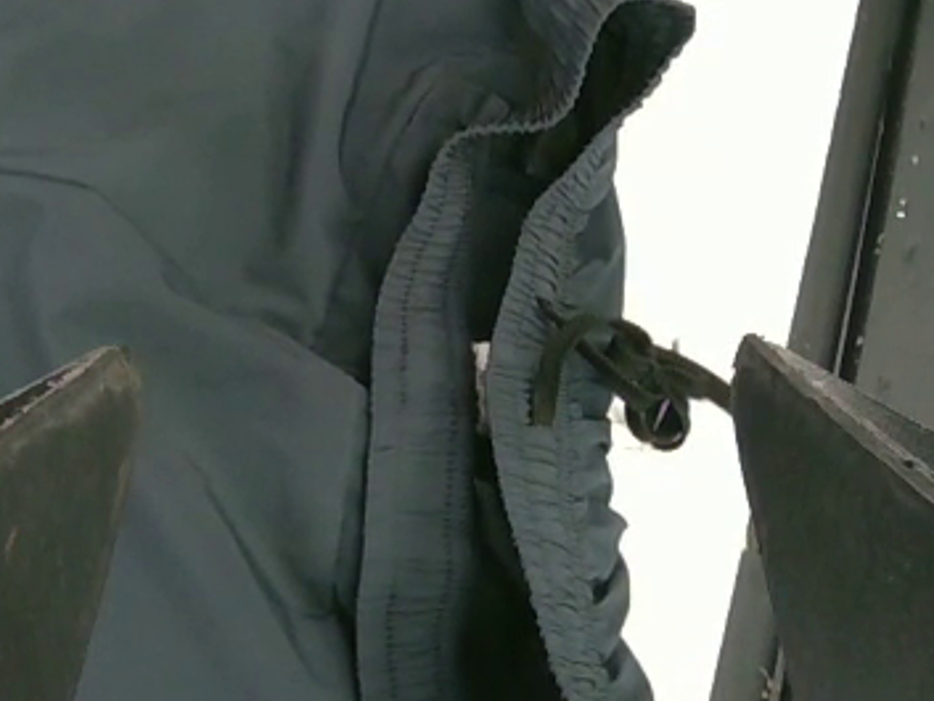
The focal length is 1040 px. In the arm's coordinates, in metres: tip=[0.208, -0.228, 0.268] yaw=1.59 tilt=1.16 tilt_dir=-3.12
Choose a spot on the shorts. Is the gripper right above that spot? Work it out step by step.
Shorts: at (194, 80)
Going straight down, the gripper lands at: (442, 470)
Error right in the picture ≈ -0.099 m
Error up in the picture ≈ 0.153 m
Picture right, in the arm's axes = (cos(yaw), sin(yaw)) = (cos(1.59), sin(1.59)) = (-0.019, 1.000)
Picture up, in the arm's axes = (-sin(yaw), cos(yaw)) = (-1.000, -0.019)
Move = error right * picture right + error up * picture up = -0.099 * (-0.019, 1.000) + 0.153 * (-1.000, -0.019) = (-0.151, -0.102) m
New position = tip + move = (0.208, -0.228) + (-0.151, -0.102) = (0.057, -0.330) m
Distance to move = sqrt((-0.151)^2 + (-0.102)^2) = 0.182 m
Lined up (within 0.02 m)? 0.182 >= 0.02, so no
